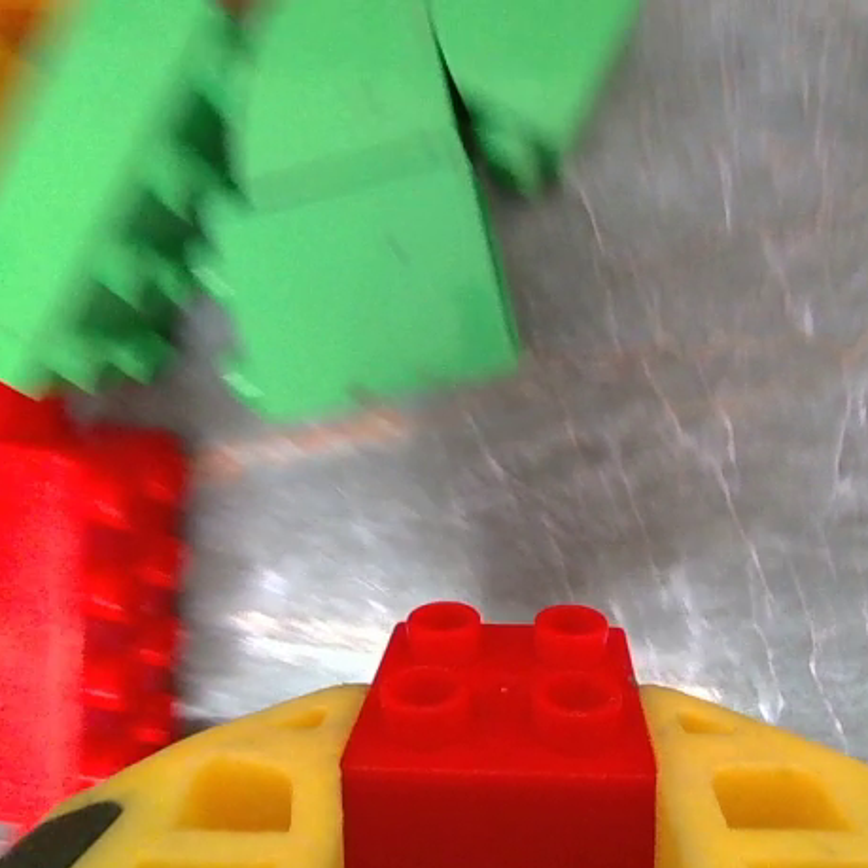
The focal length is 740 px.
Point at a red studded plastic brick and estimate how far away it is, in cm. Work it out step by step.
Position in the image: (500, 757)
Edges: (343, 755), (651, 755)
Apparent size = 651 - 343 = 308 px
True size: about 2.8 cm
Depth = focal length * true size / apparent size = 740 * 2.8 / 308 = 6.7 cm
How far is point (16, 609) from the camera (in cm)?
11.5
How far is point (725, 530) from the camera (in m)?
0.14
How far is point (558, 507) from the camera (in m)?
0.14
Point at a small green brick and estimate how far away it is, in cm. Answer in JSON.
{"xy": [72, 246], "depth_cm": 10.6}
